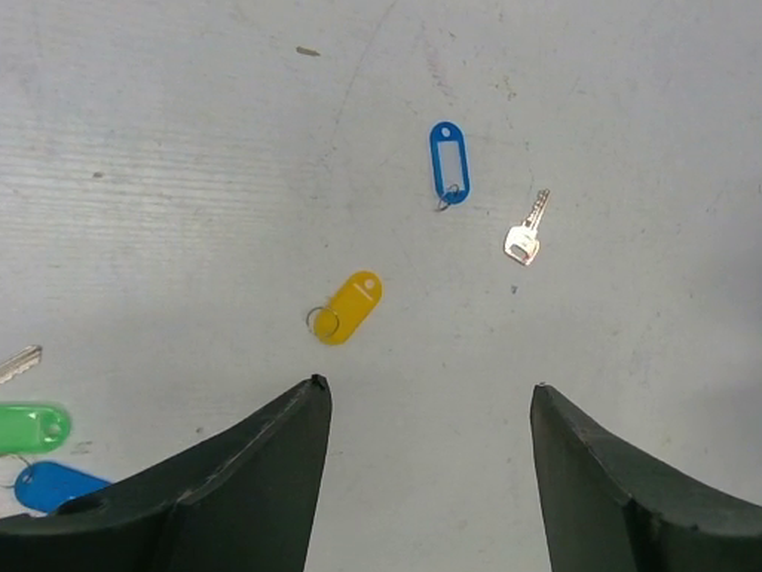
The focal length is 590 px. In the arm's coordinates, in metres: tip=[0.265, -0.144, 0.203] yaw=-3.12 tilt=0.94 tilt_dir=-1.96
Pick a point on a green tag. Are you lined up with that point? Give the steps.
Green tag: pixel (6, 425)
Spot straight below the gripper: (278, 341)
Error right in the picture ≈ -0.123 m
Error up in the picture ≈ -0.034 m
Picture right, in the arm's axes = (cos(yaw), sin(yaw)) = (cos(-3.12), sin(-3.12)) = (-1.000, -0.022)
Picture up, in the arm's axes = (-sin(yaw), cos(yaw)) = (0.022, -1.000)
Move = error right × picture right + error up × picture up = -0.123 × (-1.000, -0.022) + (-0.034) × (0.022, -1.000) = (0.122, 0.037) m
Goal = tip + move = (0.265, -0.144) + (0.122, 0.037) = (0.387, -0.107) m
Distance to move = √(0.122² + 0.037²) = 0.127 m
Lined up (within 0.02 m)? 0.127 ≥ 0.02, so no
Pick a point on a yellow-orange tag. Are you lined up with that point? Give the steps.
Yellow-orange tag: pixel (358, 294)
Spot straight below the gripper: (278, 341)
Error right in the picture ≈ 0.046 m
Error up in the picture ≈ 0.025 m
Picture right, in the arm's axes = (cos(yaw), sin(yaw)) = (cos(-3.12), sin(-3.12)) = (-1.000, -0.022)
Picture up, in the arm's axes = (-sin(yaw), cos(yaw)) = (0.022, -1.000)
Move = error right × picture right + error up × picture up = 0.046 × (-1.000, -0.022) + 0.025 × (0.022, -1.000) = (-0.045, -0.026) m
Goal = tip + move = (0.265, -0.144) + (-0.045, -0.026) = (0.220, -0.170) m
Distance to move = √((-0.045)² + (-0.026)²) = 0.052 m
Lined up (within 0.02 m)? 0.052 ≥ 0.02, so no
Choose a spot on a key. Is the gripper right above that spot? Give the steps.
Key: pixel (520, 245)
Spot straight below the gripper: (278, 341)
Error right in the picture ≈ 0.155 m
Error up in the picture ≈ 0.058 m
Picture right, in the arm's axes = (cos(yaw), sin(yaw)) = (cos(-3.12), sin(-3.12)) = (-1.000, -0.022)
Picture up, in the arm's axes = (-sin(yaw), cos(yaw)) = (0.022, -1.000)
Move = error right × picture right + error up × picture up = 0.155 × (-1.000, -0.022) + 0.058 × (0.022, -1.000) = (-0.154, -0.061) m
Goal = tip + move = (0.265, -0.144) + (-0.154, -0.061) = (0.111, -0.205) m
Distance to move = √((-0.154)² + (-0.061)²) = 0.166 m
Lined up (within 0.02 m)? 0.166 ≥ 0.02, so no
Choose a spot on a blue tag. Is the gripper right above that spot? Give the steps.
Blue tag: pixel (447, 150)
Spot straight below the gripper: (278, 341)
Error right in the picture ≈ 0.100 m
Error up in the picture ≈ 0.113 m
Picture right, in the arm's axes = (cos(yaw), sin(yaw)) = (cos(-3.12), sin(-3.12)) = (-1.000, -0.022)
Picture up, in the arm's axes = (-sin(yaw), cos(yaw)) = (0.022, -1.000)
Move = error right × picture right + error up × picture up = 0.100 × (-1.000, -0.022) + 0.113 × (0.022, -1.000) = (-0.098, -0.115) m
Goal = tip + move = (0.265, -0.144) + (-0.098, -0.115) = (0.167, -0.259) m
Distance to move = √((-0.098)² + (-0.115)²) = 0.151 m
Lined up (within 0.02 m)? 0.151 ≥ 0.02, so no
